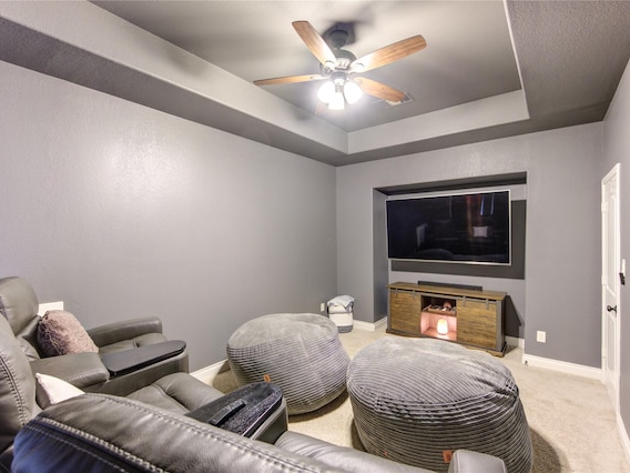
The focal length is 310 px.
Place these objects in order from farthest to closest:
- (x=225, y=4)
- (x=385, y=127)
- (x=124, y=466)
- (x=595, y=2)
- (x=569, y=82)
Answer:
(x=385, y=127), (x=569, y=82), (x=225, y=4), (x=595, y=2), (x=124, y=466)

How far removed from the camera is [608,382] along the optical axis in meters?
2.73

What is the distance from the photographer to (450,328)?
401 cm

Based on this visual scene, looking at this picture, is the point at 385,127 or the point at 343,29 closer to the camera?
the point at 343,29

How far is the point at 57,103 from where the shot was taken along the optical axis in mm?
2110

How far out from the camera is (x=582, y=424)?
2271mm

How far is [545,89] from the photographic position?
2.38m

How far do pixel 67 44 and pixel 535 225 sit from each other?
421cm

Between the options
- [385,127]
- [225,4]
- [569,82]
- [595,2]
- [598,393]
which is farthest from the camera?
[385,127]

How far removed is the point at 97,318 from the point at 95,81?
68.5 inches

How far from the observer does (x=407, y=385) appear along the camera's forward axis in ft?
5.58

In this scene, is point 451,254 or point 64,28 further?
point 451,254

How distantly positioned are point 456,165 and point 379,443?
128 inches

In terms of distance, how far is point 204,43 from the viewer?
2253 millimetres

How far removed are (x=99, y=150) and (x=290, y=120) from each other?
178 cm

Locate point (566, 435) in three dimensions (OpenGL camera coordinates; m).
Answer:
(1.72, -1.36, -2.15)

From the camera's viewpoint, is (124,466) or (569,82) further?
(569,82)

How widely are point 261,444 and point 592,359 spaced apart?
153 inches

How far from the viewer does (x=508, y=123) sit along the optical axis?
123 inches

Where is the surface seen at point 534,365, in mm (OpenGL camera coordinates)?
(2302, -1360, -3295)

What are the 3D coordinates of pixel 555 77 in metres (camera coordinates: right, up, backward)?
(1.68, 1.11, -2.19)

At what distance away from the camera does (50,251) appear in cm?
211

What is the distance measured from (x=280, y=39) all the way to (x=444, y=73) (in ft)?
4.89
